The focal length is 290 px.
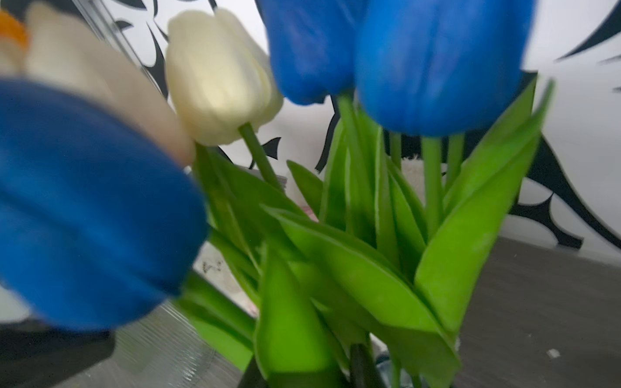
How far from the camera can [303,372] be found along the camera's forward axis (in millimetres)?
80

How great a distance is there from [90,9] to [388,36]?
0.728 meters

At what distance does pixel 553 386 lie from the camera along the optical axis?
23.1 cm

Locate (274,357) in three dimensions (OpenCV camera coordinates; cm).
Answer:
(-0.9, 3.9, 7.7)

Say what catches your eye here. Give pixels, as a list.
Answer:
- green leaves (307, 320)

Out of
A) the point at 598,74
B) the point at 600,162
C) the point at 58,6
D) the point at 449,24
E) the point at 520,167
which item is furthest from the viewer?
the point at 58,6

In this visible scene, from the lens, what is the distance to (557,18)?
0.696 ft

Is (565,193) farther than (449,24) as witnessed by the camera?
Yes

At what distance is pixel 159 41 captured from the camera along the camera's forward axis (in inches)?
21.43

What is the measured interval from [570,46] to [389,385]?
26.8 cm

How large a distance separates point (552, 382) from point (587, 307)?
7.9cm

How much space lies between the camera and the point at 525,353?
0.831ft

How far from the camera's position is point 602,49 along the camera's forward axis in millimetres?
208

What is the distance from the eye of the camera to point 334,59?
0.254 ft

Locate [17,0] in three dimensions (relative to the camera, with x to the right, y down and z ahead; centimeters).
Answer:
(-48.7, -30.3, 51.4)

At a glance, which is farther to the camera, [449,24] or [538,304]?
[538,304]

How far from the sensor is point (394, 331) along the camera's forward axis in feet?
0.335

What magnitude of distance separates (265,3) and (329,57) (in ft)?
0.080
